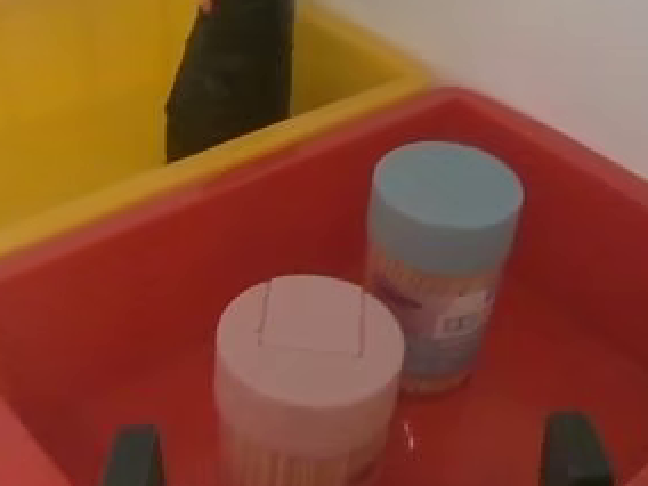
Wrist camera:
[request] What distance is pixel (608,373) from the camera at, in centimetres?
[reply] Maybe 33.6 centimetres.
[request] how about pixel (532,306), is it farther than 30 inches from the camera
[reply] no
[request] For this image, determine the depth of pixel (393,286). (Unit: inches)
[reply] I'd estimate 11.6 inches.
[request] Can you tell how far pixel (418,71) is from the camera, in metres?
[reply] It's about 0.382 metres away.
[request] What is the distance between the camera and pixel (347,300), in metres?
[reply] Approximately 0.242 metres.
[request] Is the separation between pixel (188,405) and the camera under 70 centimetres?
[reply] yes
